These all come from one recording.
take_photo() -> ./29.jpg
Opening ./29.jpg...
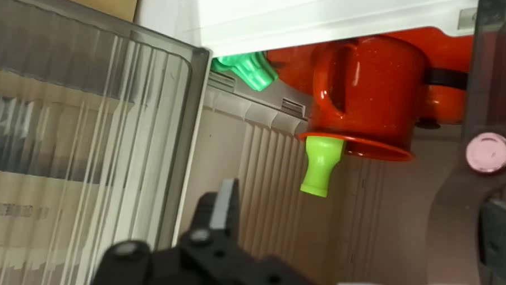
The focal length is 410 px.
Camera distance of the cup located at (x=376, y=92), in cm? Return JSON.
{"estimate_cm": 29.0}
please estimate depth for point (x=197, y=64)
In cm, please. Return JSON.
{"estimate_cm": 31.0}
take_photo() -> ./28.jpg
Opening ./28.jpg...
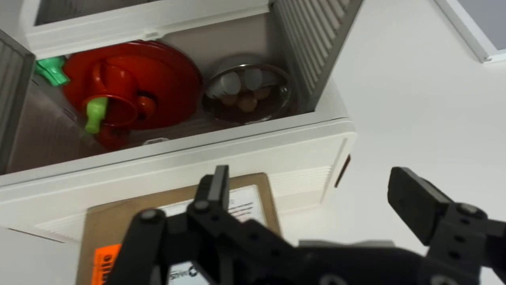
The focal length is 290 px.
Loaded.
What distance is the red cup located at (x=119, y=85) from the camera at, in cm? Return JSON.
{"estimate_cm": 50.9}
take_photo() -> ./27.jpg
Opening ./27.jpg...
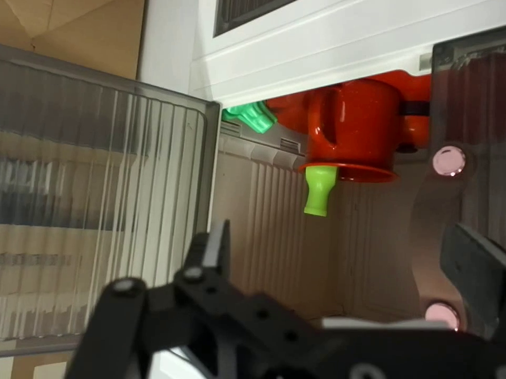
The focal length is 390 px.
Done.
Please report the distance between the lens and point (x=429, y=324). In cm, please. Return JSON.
{"estimate_cm": 9.8}
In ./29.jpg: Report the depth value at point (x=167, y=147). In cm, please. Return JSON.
{"estimate_cm": 30.8}
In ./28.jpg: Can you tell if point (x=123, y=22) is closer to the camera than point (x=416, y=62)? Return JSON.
{"estimate": true}
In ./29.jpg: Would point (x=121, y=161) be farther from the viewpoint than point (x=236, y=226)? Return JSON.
{"estimate": true}
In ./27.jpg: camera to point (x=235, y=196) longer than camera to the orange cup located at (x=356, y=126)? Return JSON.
{"estimate": true}
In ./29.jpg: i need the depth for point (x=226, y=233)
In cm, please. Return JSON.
{"estimate_cm": 12.2}
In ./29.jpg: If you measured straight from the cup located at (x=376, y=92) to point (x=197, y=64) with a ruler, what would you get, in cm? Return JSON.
{"estimate_cm": 13.2}
